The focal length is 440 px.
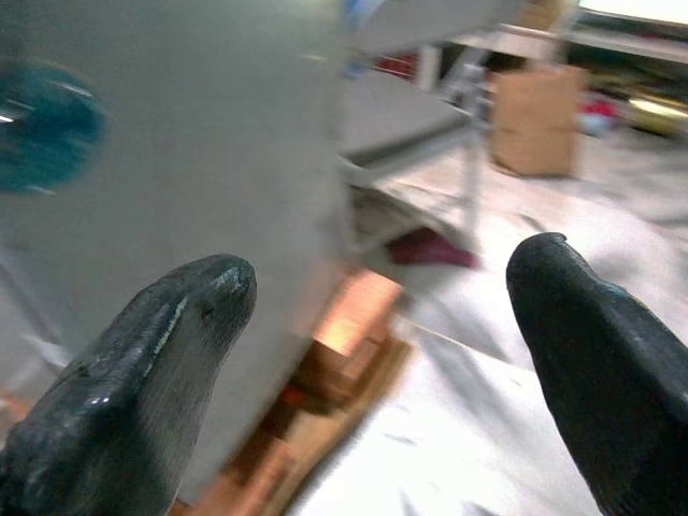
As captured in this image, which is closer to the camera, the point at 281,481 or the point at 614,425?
the point at 614,425

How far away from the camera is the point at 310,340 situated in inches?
29.54

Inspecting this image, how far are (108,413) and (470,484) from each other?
863mm

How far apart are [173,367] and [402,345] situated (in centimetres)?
93.4

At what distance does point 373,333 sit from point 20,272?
0.623 meters

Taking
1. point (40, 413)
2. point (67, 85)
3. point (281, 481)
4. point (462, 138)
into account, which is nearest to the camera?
point (40, 413)

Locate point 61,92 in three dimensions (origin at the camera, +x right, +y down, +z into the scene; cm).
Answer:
(-15.5, -8.7, 23.9)

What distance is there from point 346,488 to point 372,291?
0.355 metres

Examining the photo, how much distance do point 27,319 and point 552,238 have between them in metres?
0.364

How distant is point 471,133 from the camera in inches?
37.94

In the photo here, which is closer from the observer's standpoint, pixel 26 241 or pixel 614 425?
pixel 614 425

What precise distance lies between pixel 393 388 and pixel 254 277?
866 millimetres

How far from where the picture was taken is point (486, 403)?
88.9 centimetres

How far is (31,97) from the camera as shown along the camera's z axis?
0.738 ft

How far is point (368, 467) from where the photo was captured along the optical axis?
800 mm

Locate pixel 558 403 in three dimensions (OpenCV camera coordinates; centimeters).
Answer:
(4.0, 2.9, 8.2)

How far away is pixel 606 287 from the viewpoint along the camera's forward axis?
77 mm

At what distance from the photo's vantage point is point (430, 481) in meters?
0.782

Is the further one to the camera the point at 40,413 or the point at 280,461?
the point at 280,461

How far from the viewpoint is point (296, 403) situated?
0.857 meters

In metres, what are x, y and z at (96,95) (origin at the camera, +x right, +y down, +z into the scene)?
(-0.148, -0.093, 0.259)

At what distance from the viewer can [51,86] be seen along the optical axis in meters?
0.232

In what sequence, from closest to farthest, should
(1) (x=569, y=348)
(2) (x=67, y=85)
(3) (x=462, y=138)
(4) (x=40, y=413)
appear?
(4) (x=40, y=413), (1) (x=569, y=348), (2) (x=67, y=85), (3) (x=462, y=138)
